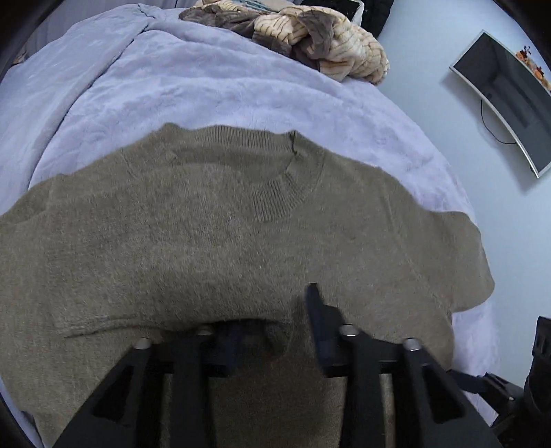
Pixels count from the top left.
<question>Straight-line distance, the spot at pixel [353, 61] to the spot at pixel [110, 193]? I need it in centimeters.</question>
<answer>about 49.9 centimeters</answer>
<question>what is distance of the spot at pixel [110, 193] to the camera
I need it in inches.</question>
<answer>about 4.3 inches</answer>
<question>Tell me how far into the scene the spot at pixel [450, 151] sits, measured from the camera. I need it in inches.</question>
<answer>about 31.6 inches</answer>
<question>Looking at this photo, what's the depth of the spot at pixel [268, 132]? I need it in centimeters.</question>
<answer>about 18.0 centimeters</answer>
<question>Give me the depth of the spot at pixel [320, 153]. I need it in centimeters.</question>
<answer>about 19.2 centimeters</answer>
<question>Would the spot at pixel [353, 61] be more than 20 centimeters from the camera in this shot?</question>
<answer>yes</answer>
